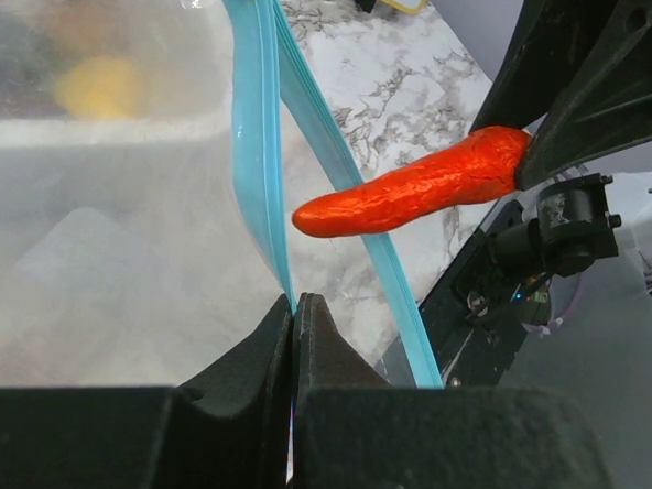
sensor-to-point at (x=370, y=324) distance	45.8 cm
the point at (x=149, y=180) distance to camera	36.8 cm
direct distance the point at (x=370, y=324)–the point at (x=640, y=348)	48.9 cm
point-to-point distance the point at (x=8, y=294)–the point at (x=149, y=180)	12.5 cm
